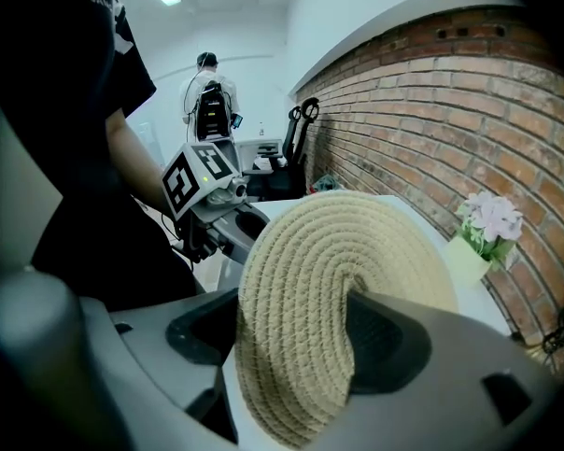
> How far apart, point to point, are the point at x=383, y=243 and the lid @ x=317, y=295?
Straight line: 6.1 centimeters.
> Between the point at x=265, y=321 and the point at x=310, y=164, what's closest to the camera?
Pretty sure it's the point at x=265, y=321.
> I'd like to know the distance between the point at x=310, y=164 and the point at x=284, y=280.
Around 164.9 centimeters.
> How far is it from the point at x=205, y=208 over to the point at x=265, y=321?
Approximately 13.7 centimeters.
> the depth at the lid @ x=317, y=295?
8.6 centimeters.
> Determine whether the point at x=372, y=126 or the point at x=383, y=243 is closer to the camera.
I'd say the point at x=383, y=243.
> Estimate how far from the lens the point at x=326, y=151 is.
Around 109.1 centimeters.
